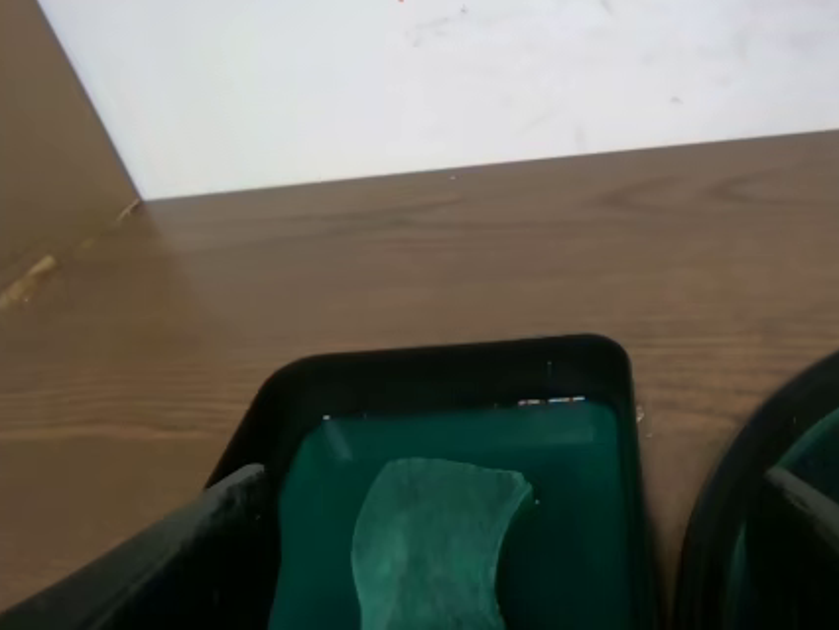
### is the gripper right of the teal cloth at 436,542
yep

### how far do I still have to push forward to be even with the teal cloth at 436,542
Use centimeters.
approx. 10.6cm

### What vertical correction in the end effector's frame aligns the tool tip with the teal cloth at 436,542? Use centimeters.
12.9cm down

